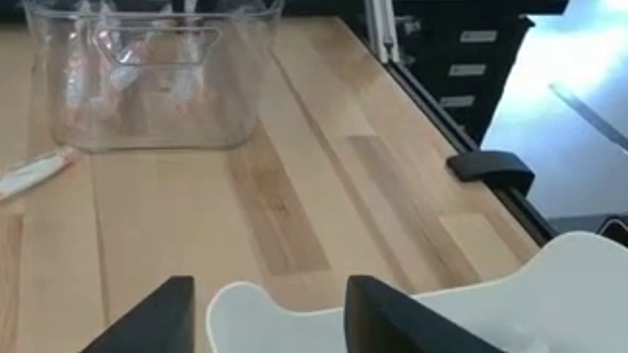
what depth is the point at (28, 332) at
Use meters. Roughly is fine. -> 0.30
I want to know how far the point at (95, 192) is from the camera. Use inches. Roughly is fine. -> 16
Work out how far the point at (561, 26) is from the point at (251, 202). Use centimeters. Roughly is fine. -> 312
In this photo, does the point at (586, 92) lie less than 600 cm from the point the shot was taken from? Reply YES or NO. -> YES
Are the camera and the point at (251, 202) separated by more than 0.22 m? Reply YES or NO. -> YES
